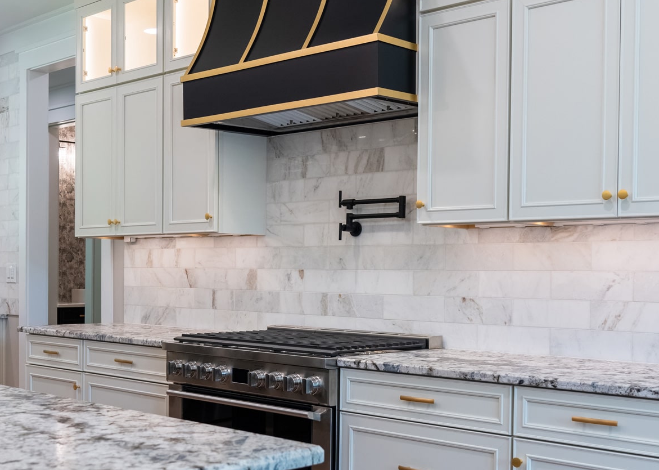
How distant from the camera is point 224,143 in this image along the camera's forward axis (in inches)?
157

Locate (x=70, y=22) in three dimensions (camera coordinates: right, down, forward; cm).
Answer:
(-169, -139, 527)

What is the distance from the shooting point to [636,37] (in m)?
2.66

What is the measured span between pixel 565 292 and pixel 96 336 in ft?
7.49

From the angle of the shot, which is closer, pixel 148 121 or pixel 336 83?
pixel 336 83

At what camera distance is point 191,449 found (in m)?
1.40

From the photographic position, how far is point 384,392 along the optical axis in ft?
9.56

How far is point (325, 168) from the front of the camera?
3924 mm

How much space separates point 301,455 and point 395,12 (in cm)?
215

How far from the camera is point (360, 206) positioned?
3781 millimetres

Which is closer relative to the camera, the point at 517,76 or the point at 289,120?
the point at 517,76

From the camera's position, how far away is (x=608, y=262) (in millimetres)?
3019

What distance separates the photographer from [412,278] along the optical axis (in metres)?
3.57

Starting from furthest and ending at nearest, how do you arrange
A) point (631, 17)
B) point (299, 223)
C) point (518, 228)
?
point (299, 223), point (518, 228), point (631, 17)

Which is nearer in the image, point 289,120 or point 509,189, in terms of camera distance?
point 509,189

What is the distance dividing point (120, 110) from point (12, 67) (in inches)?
73.3

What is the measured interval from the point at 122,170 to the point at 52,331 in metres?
0.95

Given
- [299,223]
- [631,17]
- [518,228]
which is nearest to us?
[631,17]

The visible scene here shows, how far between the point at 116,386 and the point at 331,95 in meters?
1.88

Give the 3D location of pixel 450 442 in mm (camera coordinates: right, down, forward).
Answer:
(399, 688, 2740)

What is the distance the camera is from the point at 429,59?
124 inches

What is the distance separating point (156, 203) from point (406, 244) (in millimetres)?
1398

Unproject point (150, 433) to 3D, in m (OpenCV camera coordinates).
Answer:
(-0.34, 0.37, 1.53)
